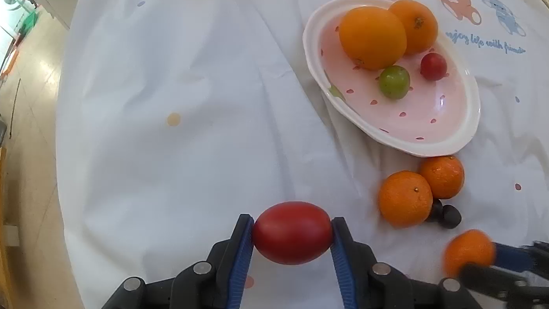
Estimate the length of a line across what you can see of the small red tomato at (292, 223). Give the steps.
Real size ≈ 3.0 cm
Opposite edges: (292, 201), (292, 264)
Size in pixels = 264 − 201 = 63 px
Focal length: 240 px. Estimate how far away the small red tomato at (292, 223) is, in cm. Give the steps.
Distance from the camera = focal length × real size ÷ size in pixels = 240 × 3.0 ÷ 63 = 11.4 cm
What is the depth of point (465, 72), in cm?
20.9
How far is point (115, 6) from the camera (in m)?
0.18
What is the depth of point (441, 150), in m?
0.17
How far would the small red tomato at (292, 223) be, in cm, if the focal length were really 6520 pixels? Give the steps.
Distance from the camera = focal length × real size ÷ size in pixels = 6520 × 3.0 ÷ 63 = 310.5 cm
